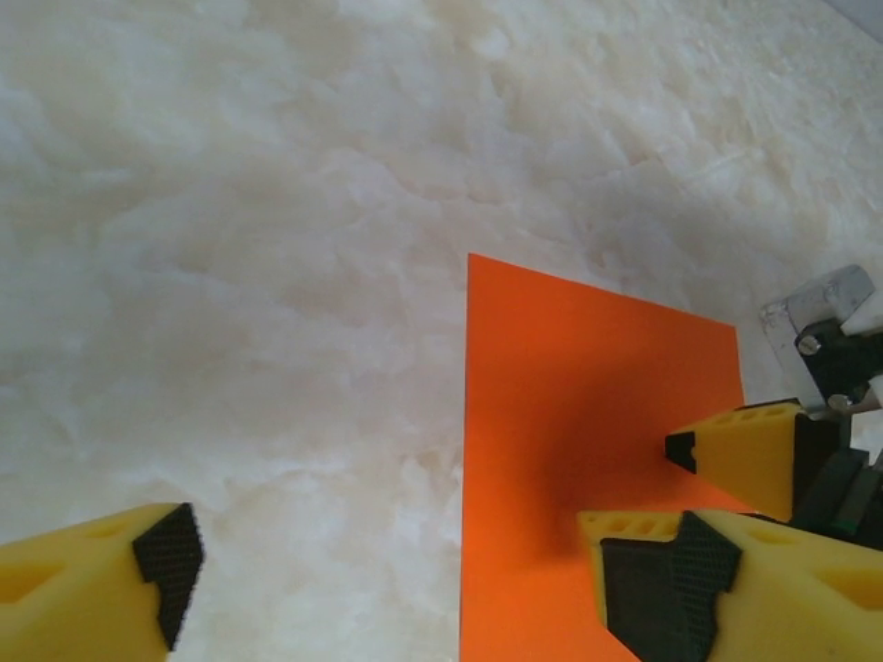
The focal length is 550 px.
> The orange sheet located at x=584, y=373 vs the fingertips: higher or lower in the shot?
The orange sheet located at x=584, y=373 is higher in the shot.
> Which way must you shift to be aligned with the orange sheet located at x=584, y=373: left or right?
Right, as far as I can tell.
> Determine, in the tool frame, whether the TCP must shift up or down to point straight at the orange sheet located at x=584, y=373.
Go down.
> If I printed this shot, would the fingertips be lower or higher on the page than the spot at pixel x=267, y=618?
In the shot, the fingertips appear higher than the spot at pixel x=267, y=618.
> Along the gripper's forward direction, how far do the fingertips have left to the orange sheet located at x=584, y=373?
The orange sheet located at x=584, y=373 is 15.8 cm ahead.
